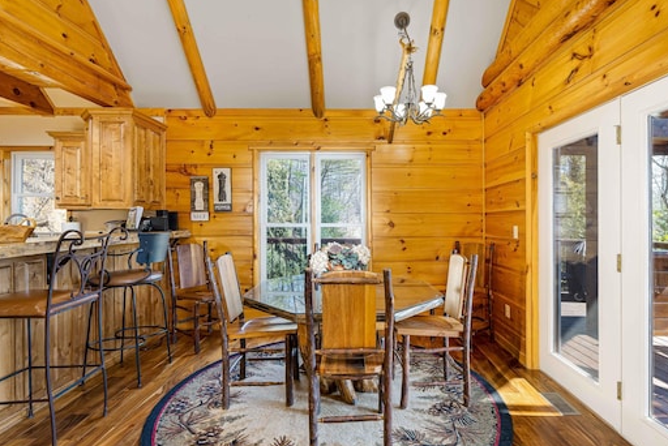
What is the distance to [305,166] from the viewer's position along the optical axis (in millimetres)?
4360

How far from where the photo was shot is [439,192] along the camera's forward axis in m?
4.21

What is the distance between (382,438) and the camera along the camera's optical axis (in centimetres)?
205

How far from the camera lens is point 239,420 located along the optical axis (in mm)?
2324

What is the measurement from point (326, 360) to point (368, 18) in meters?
3.02

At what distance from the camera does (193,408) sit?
2488 mm

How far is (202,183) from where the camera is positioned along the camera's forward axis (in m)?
4.34

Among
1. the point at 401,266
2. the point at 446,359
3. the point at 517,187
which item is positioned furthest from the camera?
the point at 401,266

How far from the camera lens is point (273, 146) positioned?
4.26 m

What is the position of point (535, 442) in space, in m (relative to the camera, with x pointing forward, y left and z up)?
(2.00, -1.15, -1.25)

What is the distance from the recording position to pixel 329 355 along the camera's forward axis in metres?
1.99

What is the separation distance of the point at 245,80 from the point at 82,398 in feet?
10.6

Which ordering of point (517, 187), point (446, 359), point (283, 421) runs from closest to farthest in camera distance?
point (283, 421) < point (446, 359) < point (517, 187)

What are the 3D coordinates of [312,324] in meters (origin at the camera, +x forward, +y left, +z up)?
(1.91, 0.11, -0.53)

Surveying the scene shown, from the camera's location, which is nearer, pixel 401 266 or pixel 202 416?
pixel 202 416

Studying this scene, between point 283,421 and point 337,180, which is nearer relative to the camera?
point 283,421

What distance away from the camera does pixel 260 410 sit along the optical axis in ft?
8.01

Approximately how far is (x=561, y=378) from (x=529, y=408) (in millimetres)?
523

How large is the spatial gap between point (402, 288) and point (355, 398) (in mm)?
844

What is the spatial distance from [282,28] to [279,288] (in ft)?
8.16

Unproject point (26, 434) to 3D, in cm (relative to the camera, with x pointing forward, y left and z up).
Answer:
(225, 182, -126)

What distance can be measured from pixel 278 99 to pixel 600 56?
3093mm
